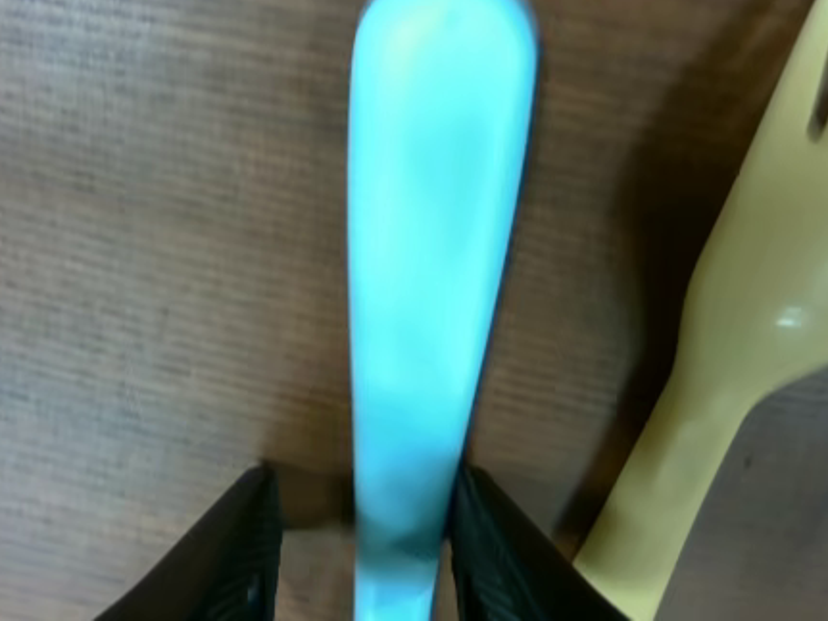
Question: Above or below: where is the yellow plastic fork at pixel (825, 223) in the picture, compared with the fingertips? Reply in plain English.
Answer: The yellow plastic fork at pixel (825, 223) appears above the fingertips in the picture.

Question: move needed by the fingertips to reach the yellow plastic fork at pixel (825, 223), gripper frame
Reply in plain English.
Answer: To land the fingertips on the yellow plastic fork at pixel (825, 223), translate the gripper 54 millimetres to the right, 46 millimetres up and 3 millimetres back.

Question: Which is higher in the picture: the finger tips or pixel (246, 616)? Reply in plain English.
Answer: In the picture, the finger tips appear higher than pixel (246, 616).

